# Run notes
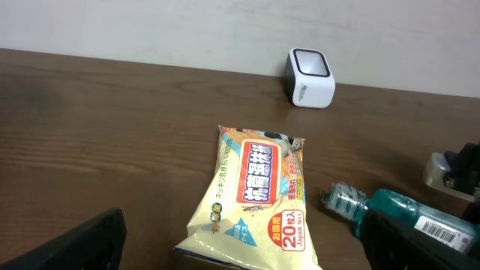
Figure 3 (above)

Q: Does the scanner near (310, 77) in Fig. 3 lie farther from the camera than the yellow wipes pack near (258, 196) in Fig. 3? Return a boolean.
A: true
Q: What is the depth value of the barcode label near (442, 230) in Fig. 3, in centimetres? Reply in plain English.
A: Depth: 22.4 centimeters.
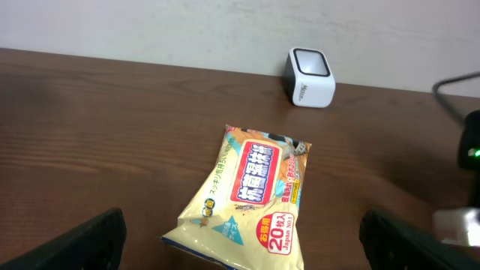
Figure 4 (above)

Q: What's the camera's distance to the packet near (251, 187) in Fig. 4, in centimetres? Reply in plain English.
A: Its depth is about 24.5 centimeters.
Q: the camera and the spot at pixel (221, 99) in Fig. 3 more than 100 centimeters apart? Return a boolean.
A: false
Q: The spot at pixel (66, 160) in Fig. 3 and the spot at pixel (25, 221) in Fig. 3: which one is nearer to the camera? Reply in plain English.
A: Pretty sure it's the spot at pixel (25, 221) in Fig. 3.
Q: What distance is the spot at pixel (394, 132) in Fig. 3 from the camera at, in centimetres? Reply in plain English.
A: Its depth is about 48.1 centimeters.
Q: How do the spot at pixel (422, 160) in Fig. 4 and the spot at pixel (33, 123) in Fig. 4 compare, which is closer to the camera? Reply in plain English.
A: Pretty sure it's the spot at pixel (33, 123) in Fig. 4.
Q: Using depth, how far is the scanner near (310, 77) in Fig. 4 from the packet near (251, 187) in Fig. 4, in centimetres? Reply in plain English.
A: approx 29.6 centimeters
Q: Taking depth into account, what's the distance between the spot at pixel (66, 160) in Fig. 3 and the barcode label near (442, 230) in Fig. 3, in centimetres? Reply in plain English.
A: It comes to 40.4 centimeters.
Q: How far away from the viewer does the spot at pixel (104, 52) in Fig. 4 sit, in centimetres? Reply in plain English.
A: Maybe 50.0 centimeters.
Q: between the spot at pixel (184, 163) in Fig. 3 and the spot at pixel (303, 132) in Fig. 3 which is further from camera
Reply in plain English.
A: The spot at pixel (303, 132) in Fig. 3, I'd say.
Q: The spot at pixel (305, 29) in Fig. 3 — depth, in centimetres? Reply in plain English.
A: It's 52.7 centimeters away.
